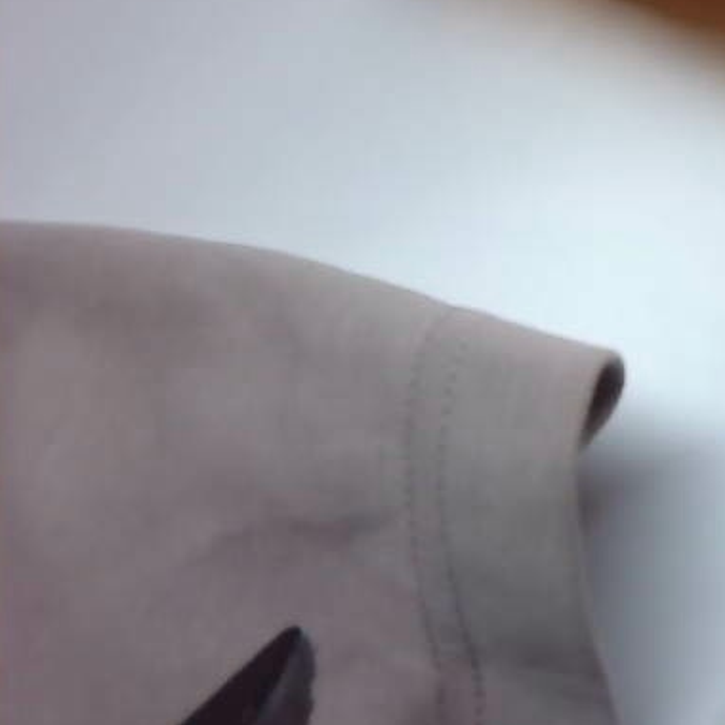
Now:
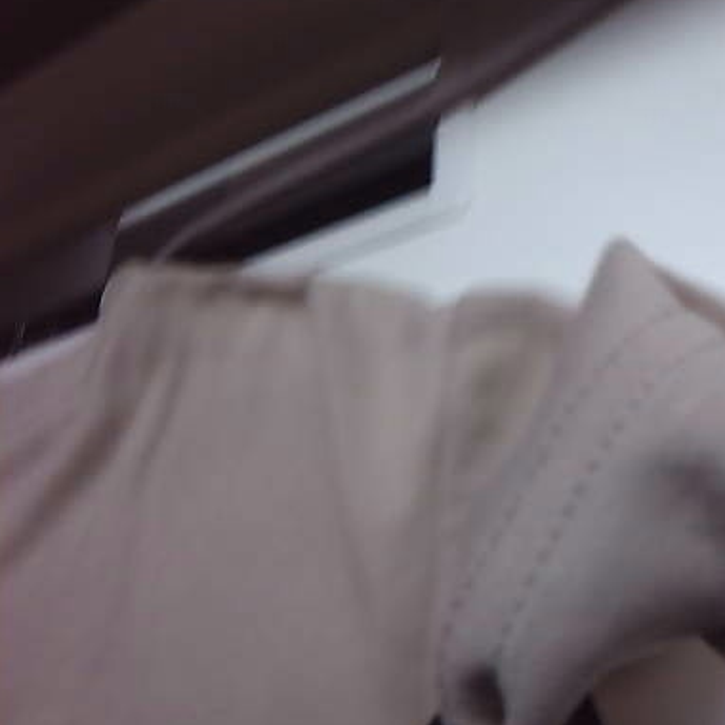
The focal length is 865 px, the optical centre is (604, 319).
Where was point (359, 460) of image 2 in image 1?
out of view
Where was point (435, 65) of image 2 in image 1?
out of view
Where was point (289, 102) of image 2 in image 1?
out of view
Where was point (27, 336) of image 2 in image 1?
out of view
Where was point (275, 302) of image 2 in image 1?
out of view
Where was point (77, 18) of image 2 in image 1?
out of view
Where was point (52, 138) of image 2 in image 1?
out of view
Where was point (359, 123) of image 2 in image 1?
out of view
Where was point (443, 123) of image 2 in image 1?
out of view
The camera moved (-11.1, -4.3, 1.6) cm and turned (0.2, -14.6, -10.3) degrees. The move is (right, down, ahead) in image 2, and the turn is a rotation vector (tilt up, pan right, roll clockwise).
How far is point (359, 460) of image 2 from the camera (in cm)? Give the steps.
Same point in image 1: out of view, so can't triangulate
Depth by eye ≈ 24.0 cm
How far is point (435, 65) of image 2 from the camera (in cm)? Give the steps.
Same point in image 1: out of view, so can't triangulate
Depth by eye ≈ 31.8 cm
